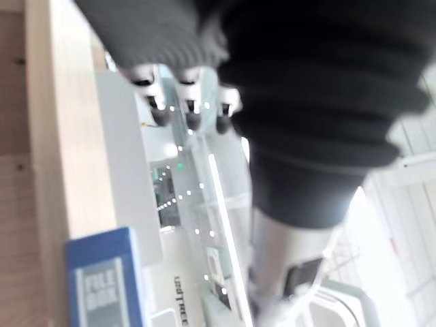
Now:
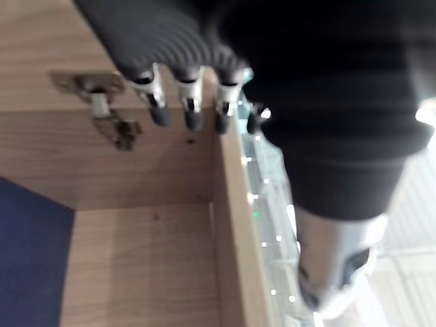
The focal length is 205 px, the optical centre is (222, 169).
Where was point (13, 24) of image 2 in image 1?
out of view
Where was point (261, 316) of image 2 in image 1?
[61, 234]
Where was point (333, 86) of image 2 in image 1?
on the gripper
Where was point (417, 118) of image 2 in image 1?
on the gripper
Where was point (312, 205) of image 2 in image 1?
on the gripper
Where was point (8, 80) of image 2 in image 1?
out of view
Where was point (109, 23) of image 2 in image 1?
on the gripper
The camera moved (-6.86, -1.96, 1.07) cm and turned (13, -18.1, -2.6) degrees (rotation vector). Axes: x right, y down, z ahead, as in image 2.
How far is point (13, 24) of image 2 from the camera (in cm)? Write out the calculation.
Same point in image 1: out of view, so can't triangulate
Depth ≈ 11.9 cm
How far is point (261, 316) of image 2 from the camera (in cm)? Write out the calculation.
Same point in image 1: (61, 234)
Lens distortion: small
Corrected for the turn = (61, 234) rotated by (-13, 18.1, 2.6) degrees = (135, 267)
Parallax in x = 135 - 261 = -126 px
Pixels from centre = 135 - 222 = -87 px
Depth = (focal length × move right - pixels from centre × move ahead) / parallax = (205 × (-6.86) - (-87) × 1.07) / (-126) = (-1406.3 - (-93.09)) / (-126) = -1313.21 / (-126) = 10.4 cm
